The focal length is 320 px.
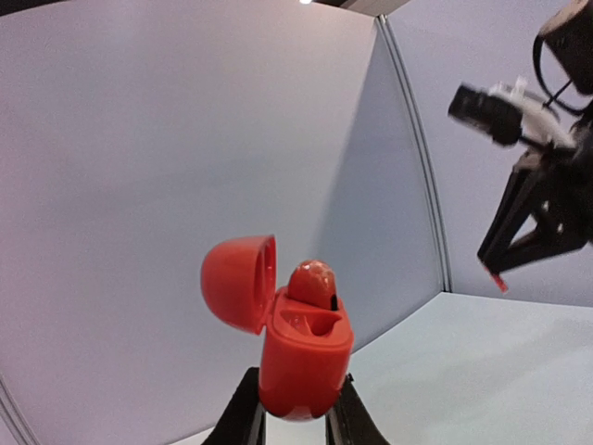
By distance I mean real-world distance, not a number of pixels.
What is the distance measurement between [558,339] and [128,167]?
928mm

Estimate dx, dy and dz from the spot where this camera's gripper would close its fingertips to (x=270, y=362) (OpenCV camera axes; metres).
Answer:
(-0.006, -0.021, -0.029)

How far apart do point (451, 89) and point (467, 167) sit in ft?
0.76

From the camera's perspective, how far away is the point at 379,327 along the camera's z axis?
2.626 ft

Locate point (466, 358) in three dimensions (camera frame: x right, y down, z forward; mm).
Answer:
(369, 302, 561)

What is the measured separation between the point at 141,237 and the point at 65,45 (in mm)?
405

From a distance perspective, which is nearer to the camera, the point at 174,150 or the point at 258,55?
the point at 174,150

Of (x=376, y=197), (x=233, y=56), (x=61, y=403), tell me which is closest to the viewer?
(x=61, y=403)

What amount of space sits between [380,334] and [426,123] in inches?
25.24

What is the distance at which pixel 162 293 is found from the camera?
1.735 feet

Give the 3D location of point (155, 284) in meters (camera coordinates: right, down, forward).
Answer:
(-0.251, 0.120, 0.523)

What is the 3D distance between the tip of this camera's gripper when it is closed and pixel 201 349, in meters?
0.54

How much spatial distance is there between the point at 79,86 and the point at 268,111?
392 mm

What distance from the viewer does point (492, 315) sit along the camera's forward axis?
2.239ft

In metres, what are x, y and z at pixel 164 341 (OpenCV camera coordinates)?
(-0.242, 0.232, 0.525)

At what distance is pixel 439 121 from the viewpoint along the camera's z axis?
851 millimetres

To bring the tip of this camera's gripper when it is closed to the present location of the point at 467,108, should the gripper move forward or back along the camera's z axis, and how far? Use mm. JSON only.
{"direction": "forward", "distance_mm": 91}

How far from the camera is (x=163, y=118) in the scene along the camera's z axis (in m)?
0.54

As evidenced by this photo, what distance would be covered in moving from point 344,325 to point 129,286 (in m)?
0.53

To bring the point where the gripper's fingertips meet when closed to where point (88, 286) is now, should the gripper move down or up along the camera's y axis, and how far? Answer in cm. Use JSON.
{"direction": "down", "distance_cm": 6.7}

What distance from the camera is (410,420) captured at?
1.462 feet

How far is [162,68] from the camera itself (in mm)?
530

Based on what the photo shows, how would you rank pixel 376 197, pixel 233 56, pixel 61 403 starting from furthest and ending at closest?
pixel 376 197 → pixel 233 56 → pixel 61 403

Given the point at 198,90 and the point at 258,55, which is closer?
the point at 198,90

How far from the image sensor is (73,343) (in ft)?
1.44

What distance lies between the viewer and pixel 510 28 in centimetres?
56.4
